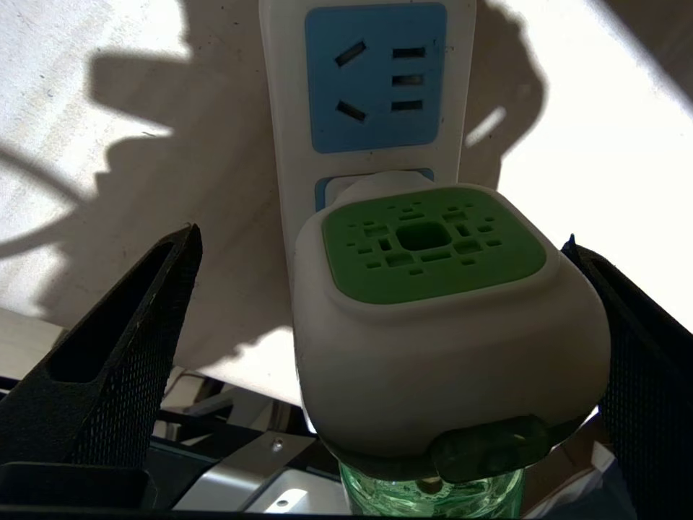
Distance of pixel (320, 32) from the lens? 10.4cm
i need the depth for the free blue socket at (374, 76) 11.1cm
What depth would a depth sensor at the camera report for pixel (624, 243)? 19.7cm
distance camera pixel (646, 106) 16.6cm
quick check: pixel (289, 476) or pixel (417, 405) closer to cam? pixel (417, 405)
